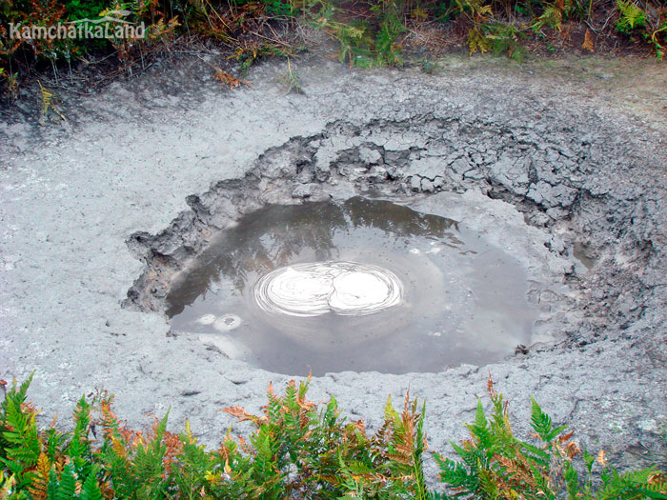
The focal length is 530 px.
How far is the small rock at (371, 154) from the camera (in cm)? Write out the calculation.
Edge pixels: (359, 155), (381, 155)
Actual size: about 26.0 cm
Size in pixels = 381 - 359 = 22 px
Depth = focal length * actual size / size in pixels = 530 * 26.0 / 22 = 626.4 cm
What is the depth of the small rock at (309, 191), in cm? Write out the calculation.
Edge pixels: (291, 192), (322, 191)
Actual size: about 33.9 cm
Size in pixels = sqrt((322 - 291)^2 + (192 - 191)^2) = 31 px
Depth = focal length * actual size / size in pixels = 530 * 33.9 / 31 = 579.6 cm
